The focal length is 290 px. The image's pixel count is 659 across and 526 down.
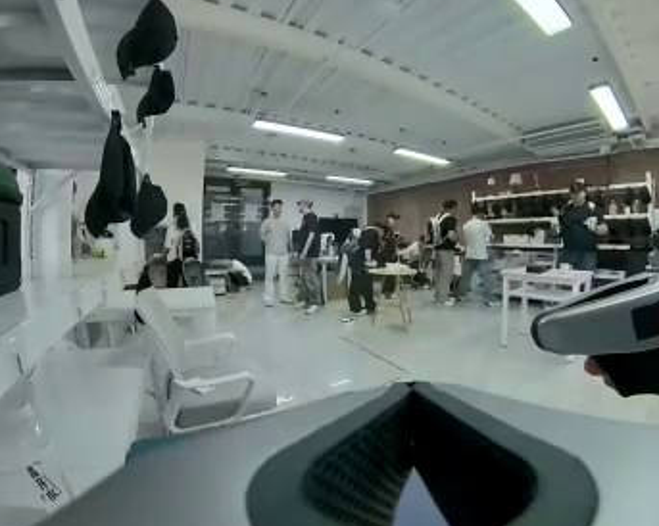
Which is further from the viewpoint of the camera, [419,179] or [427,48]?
[419,179]

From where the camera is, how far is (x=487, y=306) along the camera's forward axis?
4.248m

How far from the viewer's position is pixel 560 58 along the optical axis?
181.0cm

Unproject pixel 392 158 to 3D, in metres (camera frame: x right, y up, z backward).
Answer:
(1.110, 1.926, -5.033)

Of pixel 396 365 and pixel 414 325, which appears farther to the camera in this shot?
pixel 414 325

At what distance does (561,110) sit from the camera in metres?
2.776

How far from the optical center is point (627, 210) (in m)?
2.649

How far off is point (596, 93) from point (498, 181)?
2842mm

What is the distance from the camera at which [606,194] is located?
291.3 centimetres

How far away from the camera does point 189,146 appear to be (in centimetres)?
481.5

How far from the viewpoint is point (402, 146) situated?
467.9cm

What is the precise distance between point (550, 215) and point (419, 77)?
10.172 feet

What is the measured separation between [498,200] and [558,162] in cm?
125.3

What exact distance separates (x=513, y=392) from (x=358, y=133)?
4315 millimetres

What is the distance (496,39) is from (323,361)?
11.190 ft

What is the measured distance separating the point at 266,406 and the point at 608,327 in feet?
4.670

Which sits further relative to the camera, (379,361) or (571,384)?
(379,361)

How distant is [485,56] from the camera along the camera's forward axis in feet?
6.940

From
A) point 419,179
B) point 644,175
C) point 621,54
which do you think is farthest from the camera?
point 419,179

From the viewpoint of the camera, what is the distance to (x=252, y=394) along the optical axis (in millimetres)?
1349

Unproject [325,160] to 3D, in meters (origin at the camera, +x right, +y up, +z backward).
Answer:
(-0.121, 1.965, -5.458)

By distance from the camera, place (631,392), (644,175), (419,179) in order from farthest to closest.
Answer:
1. (419,179)
2. (644,175)
3. (631,392)

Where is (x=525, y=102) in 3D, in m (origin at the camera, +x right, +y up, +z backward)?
(2.403, 2.069, -2.816)
